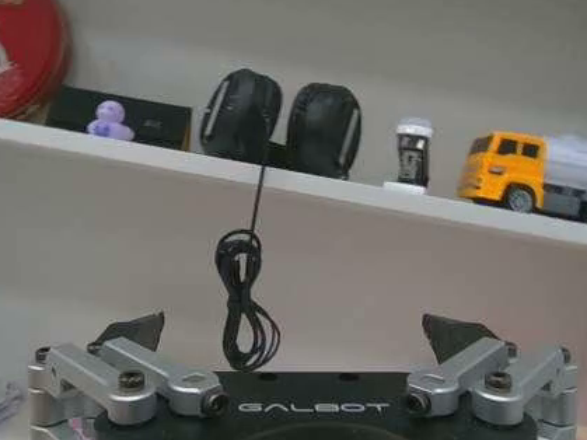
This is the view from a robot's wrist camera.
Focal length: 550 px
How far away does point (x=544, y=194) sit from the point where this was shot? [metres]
Point (x=544, y=194) sits about 0.583 m away.
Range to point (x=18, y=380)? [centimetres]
72.6 cm or so.
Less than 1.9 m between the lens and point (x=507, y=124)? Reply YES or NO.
YES
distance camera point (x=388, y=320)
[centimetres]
Point (x=388, y=320) sits about 74.9 cm away.
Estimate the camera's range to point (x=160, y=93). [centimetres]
Depth: 73.0 cm.
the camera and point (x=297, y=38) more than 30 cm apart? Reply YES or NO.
YES
